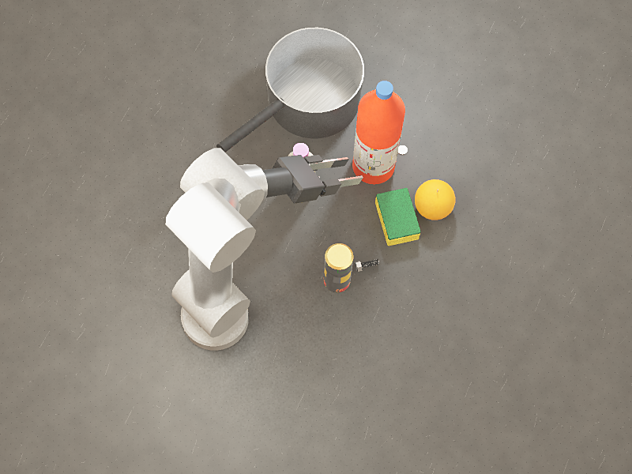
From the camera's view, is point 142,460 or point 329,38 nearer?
point 142,460

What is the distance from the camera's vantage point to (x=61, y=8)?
7.764 feet

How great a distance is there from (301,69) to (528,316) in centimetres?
70.9

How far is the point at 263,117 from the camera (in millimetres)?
2131

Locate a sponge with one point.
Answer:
[397,216]

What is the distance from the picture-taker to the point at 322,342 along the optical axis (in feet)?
6.835

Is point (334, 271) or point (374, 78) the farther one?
point (374, 78)

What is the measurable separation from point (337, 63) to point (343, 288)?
1.690 ft

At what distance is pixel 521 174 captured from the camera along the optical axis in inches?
87.69

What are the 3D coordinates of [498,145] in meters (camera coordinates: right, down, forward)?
(0.379, -0.190, 2.253)

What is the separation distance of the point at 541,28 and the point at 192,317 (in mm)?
999

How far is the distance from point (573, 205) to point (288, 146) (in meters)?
0.597

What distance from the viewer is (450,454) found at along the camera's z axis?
6.575ft

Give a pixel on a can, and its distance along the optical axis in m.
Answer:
(338, 267), 2.000 m

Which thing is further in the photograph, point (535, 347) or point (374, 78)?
point (374, 78)

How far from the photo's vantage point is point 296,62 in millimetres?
2318

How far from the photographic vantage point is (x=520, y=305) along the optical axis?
2.118m

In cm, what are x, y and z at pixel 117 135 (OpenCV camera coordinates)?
(-41.3, -21.1, 224.9)

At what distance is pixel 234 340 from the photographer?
2.053 meters
